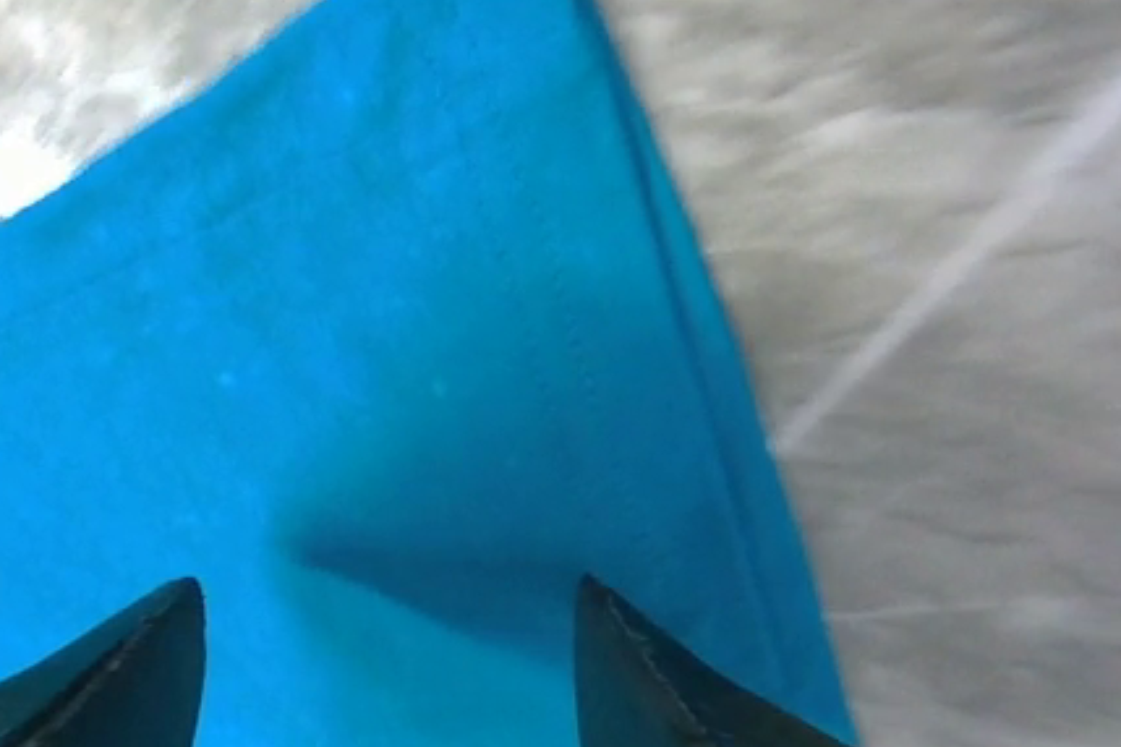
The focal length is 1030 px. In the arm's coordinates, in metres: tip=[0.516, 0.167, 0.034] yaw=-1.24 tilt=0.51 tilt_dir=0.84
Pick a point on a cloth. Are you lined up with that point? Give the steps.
Cloth: pixel (361, 351)
Spot straight below the gripper: (407, 566)
Gap right in the image ≈ -0.005 m
Gap up in the image ≈ 0.035 m
Image right, in the arm's axes = (cos(yaw), sin(yaw)) = (cos(-1.24), sin(-1.24)) = (0.325, -0.946)
Image up, in the arm's axes = (-sin(yaw), cos(yaw)) = (0.946, 0.325)
Move = gap right × image right + gap up × image up = -0.005 × (0.325, -0.946) + 0.035 × (0.946, 0.325) = (0.031, 0.016) m
New position = tip + move = (0.516, 0.167) + (0.031, 0.016) = (0.547, 0.183) m
Distance to move = √(0.031² + 0.016²) = 0.035 m
Lined up (within 0.02 m)? 0.035 ≥ 0.02, so no
